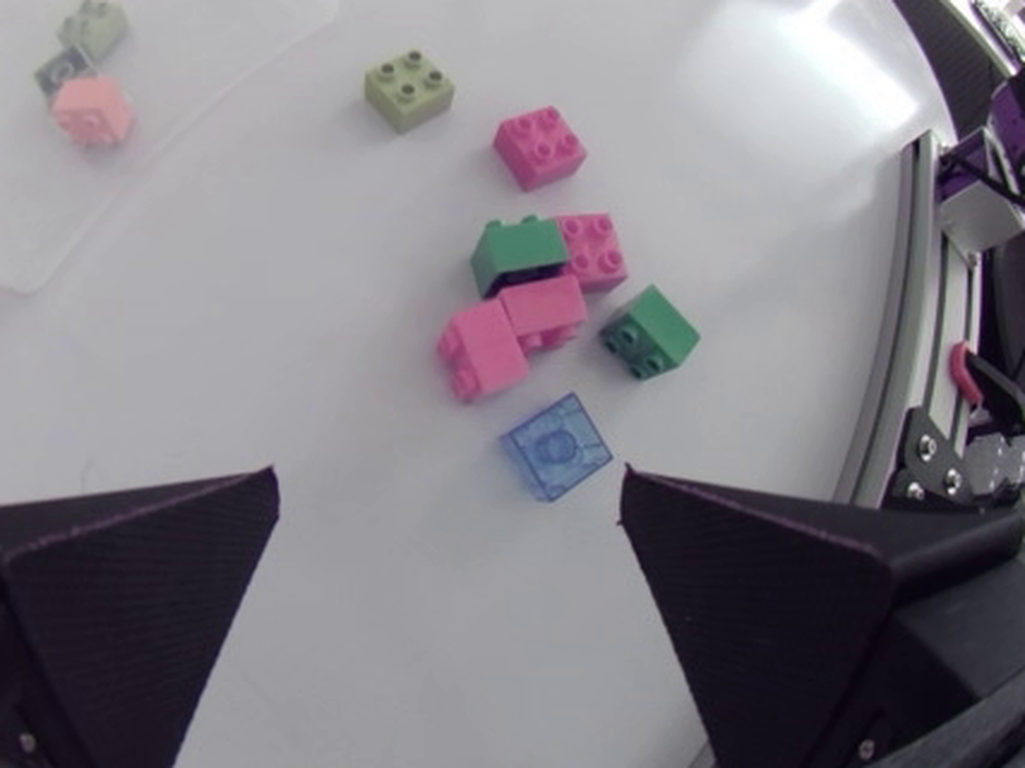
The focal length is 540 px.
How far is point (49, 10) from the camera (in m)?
0.108
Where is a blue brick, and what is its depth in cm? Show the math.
Location: (558, 452)
Endpoints: (521, 473), (595, 423)
Span in pixels = √((595 - 521)² + (473 - 423)²) = 89 px
Physical span ≈ 3.5 cm
Depth = focal length × physical span / span in pixels = 540 × 3.5 / 89 = 21.2 cm
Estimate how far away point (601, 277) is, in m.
0.225
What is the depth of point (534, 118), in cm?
24.1
